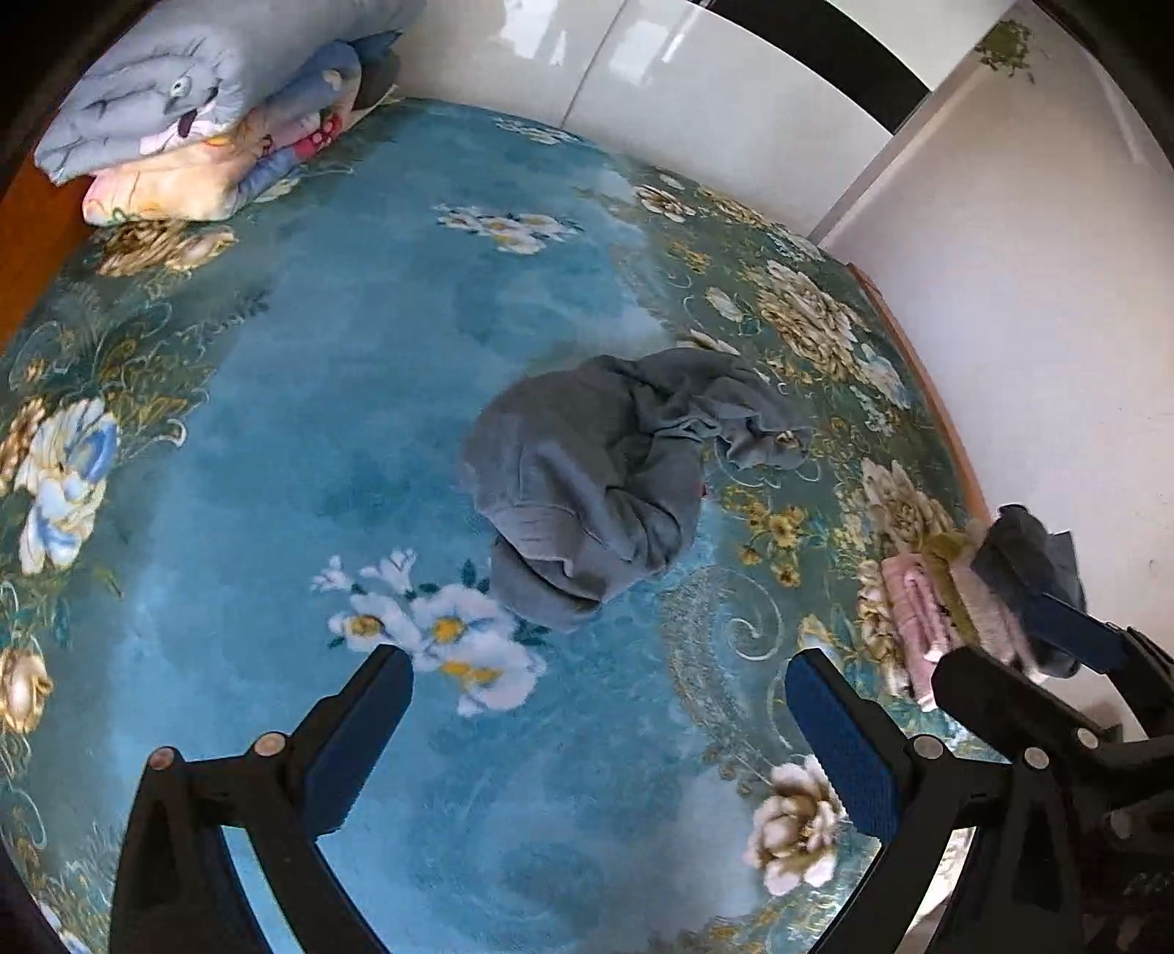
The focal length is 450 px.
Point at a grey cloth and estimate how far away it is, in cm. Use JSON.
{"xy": [580, 465], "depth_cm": 35.0}
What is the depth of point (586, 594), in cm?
34.8
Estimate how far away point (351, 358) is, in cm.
39.9
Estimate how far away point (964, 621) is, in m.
0.43
